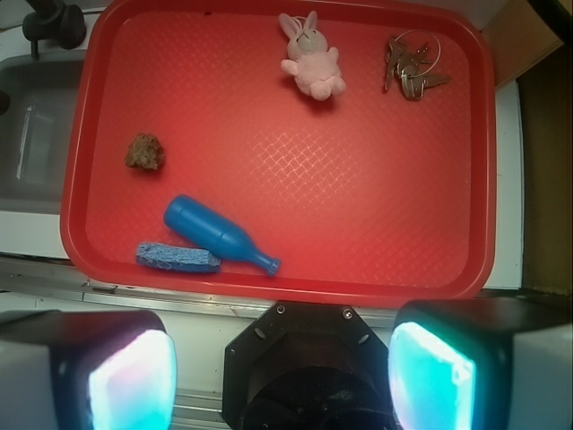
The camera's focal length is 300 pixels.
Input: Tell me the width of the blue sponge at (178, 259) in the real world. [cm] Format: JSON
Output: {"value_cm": 2.3}
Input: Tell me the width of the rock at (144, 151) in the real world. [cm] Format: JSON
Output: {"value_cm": 3.5}
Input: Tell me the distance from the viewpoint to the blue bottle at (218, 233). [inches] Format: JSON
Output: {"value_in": 10.5}
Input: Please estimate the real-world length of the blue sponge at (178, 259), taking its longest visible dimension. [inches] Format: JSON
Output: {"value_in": 3.1}
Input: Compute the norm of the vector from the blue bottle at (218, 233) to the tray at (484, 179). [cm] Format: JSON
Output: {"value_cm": 26.4}
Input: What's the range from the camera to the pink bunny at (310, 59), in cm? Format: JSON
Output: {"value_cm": 28.4}
